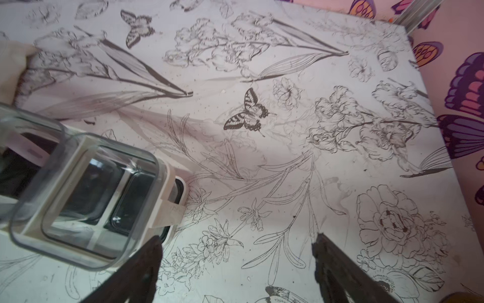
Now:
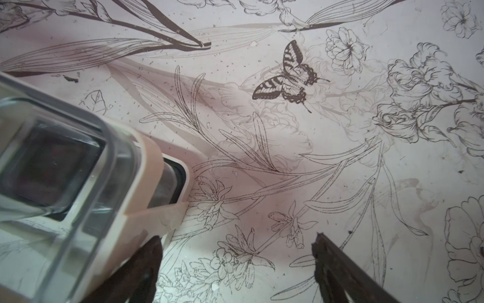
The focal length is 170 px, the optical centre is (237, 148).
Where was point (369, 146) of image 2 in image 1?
[304, 157]
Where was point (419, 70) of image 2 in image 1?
[336, 104]
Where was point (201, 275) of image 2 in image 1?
[191, 256]
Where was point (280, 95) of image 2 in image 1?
[243, 126]
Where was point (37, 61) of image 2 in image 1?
[63, 110]
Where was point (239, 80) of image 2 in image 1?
[214, 117]
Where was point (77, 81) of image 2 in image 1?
[94, 123]
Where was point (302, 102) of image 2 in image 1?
[258, 130]
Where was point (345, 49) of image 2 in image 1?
[286, 92]
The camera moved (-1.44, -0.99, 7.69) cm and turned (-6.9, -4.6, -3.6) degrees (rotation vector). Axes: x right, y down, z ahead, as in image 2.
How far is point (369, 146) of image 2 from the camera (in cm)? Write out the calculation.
Same point in image 1: (304, 157)
Lens distortion: small
Corrected for the turn = (304, 157) rotated by (6.9, 4.6, 3.6) degrees = (320, 141)
Parallax in x = 320 - 369 = -49 px
Pixels from centre = 320 - 237 = 83 px
Depth = (focal length × move right - pixels from centre × move ahead) / parallax = (170 × (-1.44) - 83 × 7.69) / (-49) = (-244.8 - 638.27) / (-49) = -883.07 / (-49) = 18.0 cm
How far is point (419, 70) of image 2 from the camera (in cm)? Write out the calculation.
Same point in image 1: (336, 104)
Lens distortion: small
Corrected for the turn = (336, 104) rotated by (6.9, 4.6, 3.6) degrees = (363, 86)
Parallax in x = 363 - 419 = -56 px
Pixels from centre = 363 - 237 = 126 px
Depth = (focal length × move right - pixels from centre × move ahead) / parallax = (170 × (-1.44) - 126 × 7.69) / (-56) = (-244.8 - 968.94) / (-56) = -1213.74 / (-56) = 21.7 cm
